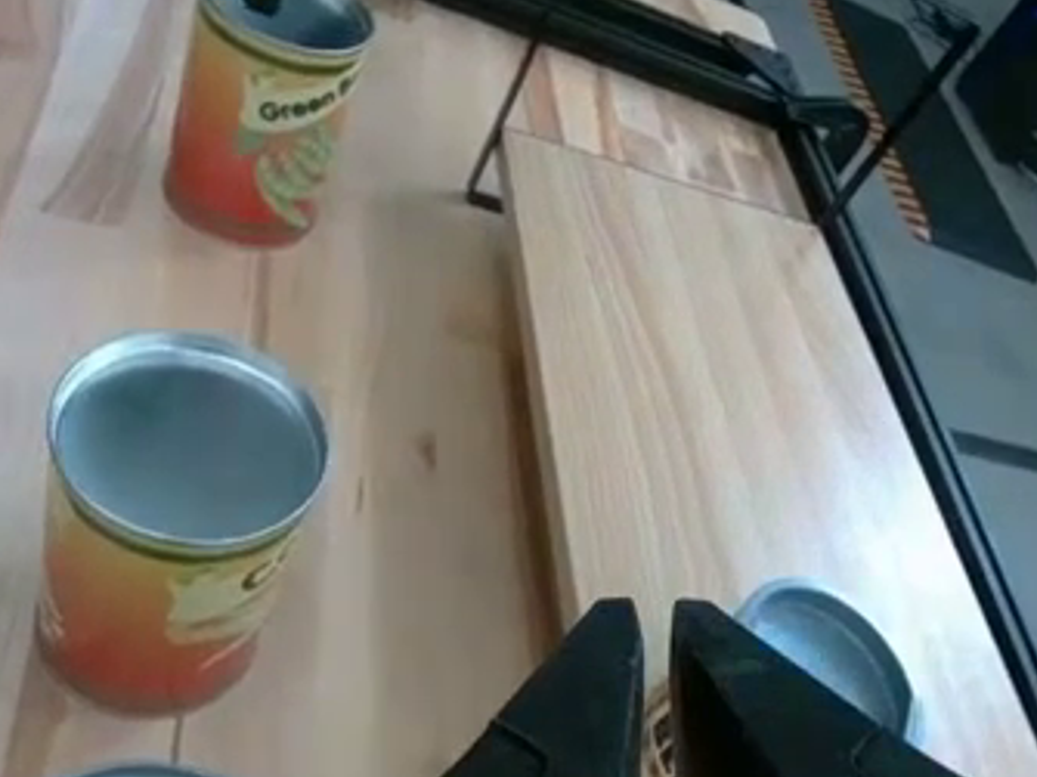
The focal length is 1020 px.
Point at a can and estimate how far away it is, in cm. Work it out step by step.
Location: (190, 453)
Endpoints: (46, 517), (296, 529)
Apparent size = √((296 - 46)² + (529 - 517)²) = 250 px
True size ≈ 6.1 cm
Distance from the camera = focal length × true size / apparent size = 1020 × 6.1 / 250 = 24.9 cm
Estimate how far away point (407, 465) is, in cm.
40.6
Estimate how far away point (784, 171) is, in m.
0.72
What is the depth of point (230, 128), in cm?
39.5
